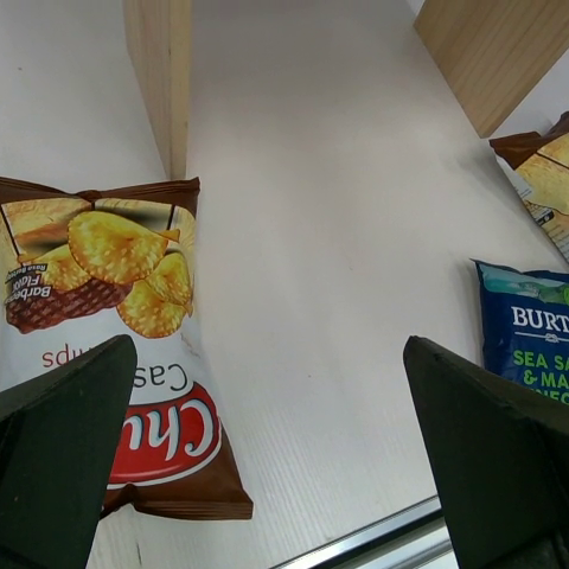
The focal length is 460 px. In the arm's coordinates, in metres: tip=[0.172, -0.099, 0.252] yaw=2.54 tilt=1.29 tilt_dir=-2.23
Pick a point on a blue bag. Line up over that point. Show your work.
Blue bag: at (539, 325)
Where the gripper would land: (221, 428)
Gap right in the image ≈ 0.295 m
Gap up in the image ≈ 0.104 m
Image right, in the arm's axes = (cos(yaw), sin(yaw)) = (cos(2.54), sin(2.54)) = (-0.824, 0.566)
Image up, in the arm's axes = (-sin(yaw), cos(yaw)) = (-0.566, -0.824)
Move = gap right · image right + gap up · image up = 0.295 · (-0.824, 0.566) + 0.104 · (-0.566, -0.824) = (-0.302, 0.081) m
Goal = tip + move = (0.172, -0.099) + (-0.302, 0.081) = (-0.130, -0.018) m
Length of the move = √((-0.302)² + 0.081²) = 0.313 m
Lined up to begin with (within 0.02 m)? 0.313 ≥ 0.02, so no
